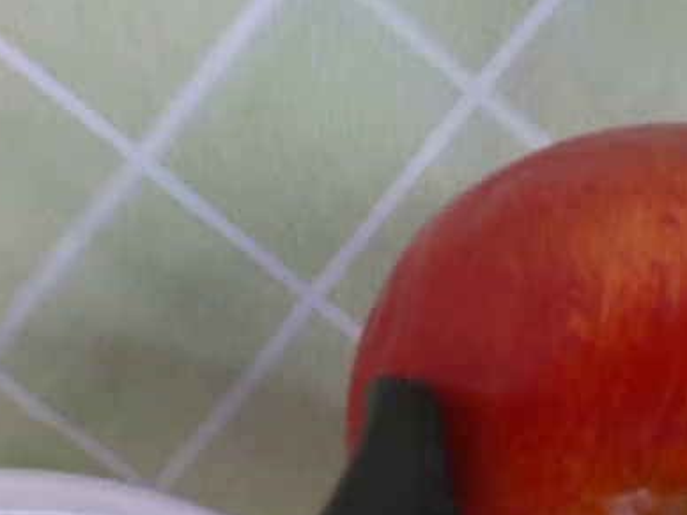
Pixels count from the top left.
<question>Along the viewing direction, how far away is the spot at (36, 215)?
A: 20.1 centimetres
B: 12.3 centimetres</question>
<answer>A</answer>
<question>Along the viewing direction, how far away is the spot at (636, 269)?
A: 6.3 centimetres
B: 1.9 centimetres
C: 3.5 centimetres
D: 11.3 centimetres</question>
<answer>D</answer>
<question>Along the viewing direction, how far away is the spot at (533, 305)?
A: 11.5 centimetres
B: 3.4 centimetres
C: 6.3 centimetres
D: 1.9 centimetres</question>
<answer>A</answer>
